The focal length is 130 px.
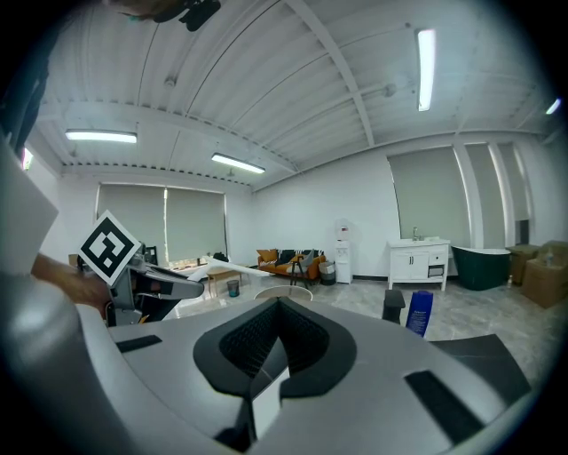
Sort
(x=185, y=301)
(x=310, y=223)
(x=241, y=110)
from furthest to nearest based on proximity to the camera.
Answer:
(x=310, y=223), (x=185, y=301), (x=241, y=110)

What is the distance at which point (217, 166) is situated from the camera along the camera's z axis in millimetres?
2817

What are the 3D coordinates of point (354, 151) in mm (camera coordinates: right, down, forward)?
(1462, -1588, 2290)

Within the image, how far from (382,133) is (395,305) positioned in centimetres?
308.2

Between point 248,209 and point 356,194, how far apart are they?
3.154 metres

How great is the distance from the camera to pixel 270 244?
13.071 feet

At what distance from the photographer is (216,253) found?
343.9 cm

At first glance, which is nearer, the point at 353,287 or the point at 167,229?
the point at 353,287

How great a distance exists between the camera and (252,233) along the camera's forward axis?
4.315 meters

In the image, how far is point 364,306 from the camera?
1.531 meters

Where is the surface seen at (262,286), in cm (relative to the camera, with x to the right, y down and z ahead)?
(-41.3, 117.0, 263.7)

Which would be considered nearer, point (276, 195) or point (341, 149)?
point (341, 149)

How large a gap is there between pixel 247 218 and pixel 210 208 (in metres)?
1.170

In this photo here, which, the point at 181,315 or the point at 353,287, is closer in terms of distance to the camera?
the point at 181,315

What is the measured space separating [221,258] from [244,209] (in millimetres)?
1659

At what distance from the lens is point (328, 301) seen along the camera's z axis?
5.993ft

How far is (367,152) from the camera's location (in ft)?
7.464

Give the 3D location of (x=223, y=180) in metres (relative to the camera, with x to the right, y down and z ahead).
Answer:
(-1.733, -1.447, 3.621)

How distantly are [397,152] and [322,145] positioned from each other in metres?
1.515

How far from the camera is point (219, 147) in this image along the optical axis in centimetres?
215.9

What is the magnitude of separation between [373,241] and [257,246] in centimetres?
328.2

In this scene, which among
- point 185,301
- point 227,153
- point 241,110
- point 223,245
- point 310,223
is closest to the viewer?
point 241,110

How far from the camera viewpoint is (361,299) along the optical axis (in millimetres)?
1718
